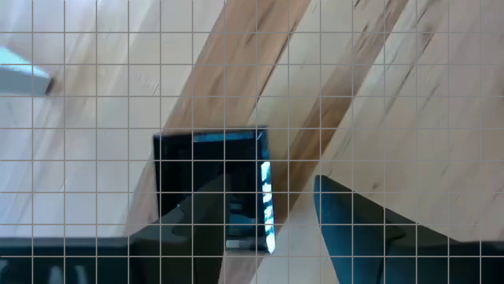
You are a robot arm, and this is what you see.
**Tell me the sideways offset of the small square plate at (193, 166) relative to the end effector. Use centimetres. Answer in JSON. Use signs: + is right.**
{"right_cm": -4.4}

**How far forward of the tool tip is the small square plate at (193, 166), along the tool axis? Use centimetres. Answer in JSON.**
{"result_cm": 3.2}

